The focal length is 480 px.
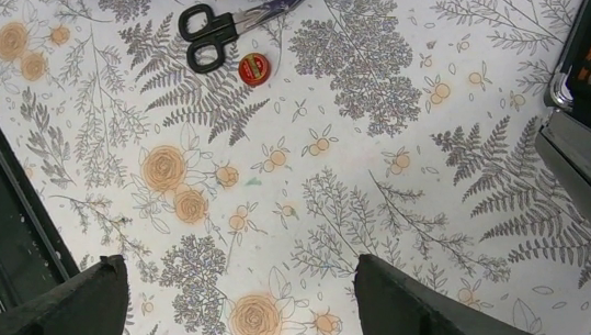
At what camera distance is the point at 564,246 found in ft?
1.11

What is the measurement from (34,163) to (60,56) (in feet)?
0.34

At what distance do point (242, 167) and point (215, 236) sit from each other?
6.0 cm

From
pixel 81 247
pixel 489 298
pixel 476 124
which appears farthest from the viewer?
pixel 81 247

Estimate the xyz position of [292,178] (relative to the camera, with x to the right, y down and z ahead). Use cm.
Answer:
(-0.4, 0.9, 37.7)

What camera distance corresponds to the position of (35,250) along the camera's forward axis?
1.310 feet

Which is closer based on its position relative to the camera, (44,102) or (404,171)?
(404,171)

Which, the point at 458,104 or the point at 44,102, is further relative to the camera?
the point at 44,102

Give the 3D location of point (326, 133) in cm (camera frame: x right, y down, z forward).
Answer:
(2.3, -2.6, 38.0)

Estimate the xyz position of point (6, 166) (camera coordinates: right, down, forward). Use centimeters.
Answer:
(-27.7, -0.2, 42.7)

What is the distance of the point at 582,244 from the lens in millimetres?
337

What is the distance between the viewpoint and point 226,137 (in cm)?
39.3

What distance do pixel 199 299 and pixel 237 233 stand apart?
0.202 ft

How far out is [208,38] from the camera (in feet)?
1.34

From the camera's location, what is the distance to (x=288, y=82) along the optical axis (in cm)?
39.3

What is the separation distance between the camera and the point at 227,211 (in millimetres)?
380

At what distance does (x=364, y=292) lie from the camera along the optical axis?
13.9 centimetres

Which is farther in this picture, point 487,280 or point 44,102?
point 44,102

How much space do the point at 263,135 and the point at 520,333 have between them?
314mm

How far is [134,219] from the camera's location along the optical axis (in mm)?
392

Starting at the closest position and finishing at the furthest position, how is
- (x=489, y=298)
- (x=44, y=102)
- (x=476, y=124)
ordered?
(x=489, y=298) → (x=476, y=124) → (x=44, y=102)

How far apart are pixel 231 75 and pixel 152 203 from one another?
0.13 metres
